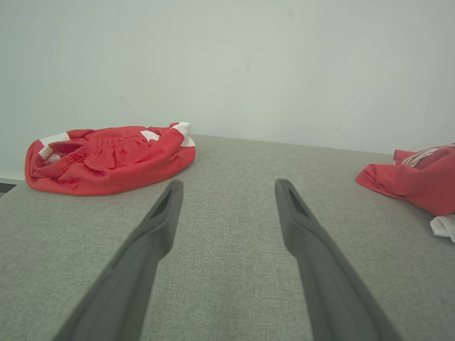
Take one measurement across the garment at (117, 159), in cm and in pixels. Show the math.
Actual size: about 24.2 cm
Endpoints: (25, 167), (195, 154)
Size in the image = sqrt((195 - 25)^2 + (167 - 154)^2) = 170 px
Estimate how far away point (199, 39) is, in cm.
53.0
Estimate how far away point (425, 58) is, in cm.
53.4
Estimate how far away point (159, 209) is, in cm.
9.0
